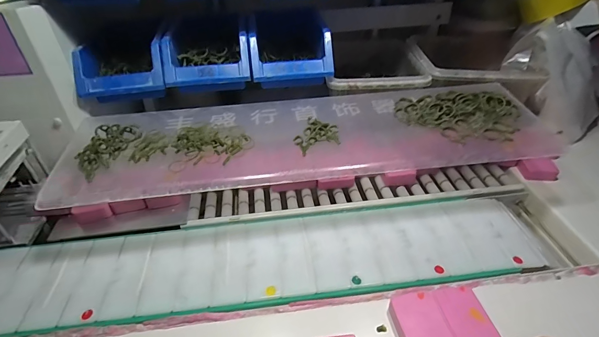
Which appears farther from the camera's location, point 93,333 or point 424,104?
point 424,104

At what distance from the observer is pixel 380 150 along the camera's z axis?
42.3 centimetres

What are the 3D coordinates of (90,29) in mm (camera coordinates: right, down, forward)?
(-313, -209, 513)

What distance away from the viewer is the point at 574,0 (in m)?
0.53

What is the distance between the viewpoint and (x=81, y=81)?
496 mm

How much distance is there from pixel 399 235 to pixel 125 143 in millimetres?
364

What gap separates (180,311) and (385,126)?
0.33m

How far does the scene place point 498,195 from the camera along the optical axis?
0.50 meters

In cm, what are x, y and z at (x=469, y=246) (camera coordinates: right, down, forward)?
(20.5, 9.4, 41.3)

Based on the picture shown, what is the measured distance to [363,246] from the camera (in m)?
0.42

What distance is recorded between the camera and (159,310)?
35.8 centimetres

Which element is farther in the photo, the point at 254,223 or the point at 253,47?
the point at 253,47

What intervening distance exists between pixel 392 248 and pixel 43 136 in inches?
20.47

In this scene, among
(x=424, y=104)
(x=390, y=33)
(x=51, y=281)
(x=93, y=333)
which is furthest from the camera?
(x=390, y=33)

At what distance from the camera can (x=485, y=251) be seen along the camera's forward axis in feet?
1.34

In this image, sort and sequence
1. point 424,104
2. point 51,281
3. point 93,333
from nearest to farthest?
point 93,333
point 51,281
point 424,104

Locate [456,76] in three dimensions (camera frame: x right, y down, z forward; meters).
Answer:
(0.251, -0.147, 0.549)

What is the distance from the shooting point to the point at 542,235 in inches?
18.31

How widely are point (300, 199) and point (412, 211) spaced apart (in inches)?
6.17

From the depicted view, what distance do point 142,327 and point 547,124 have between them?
68.4 cm

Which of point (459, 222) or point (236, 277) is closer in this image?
point (236, 277)

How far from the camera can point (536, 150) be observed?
1.465 ft

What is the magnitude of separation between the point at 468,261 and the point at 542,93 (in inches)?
13.43
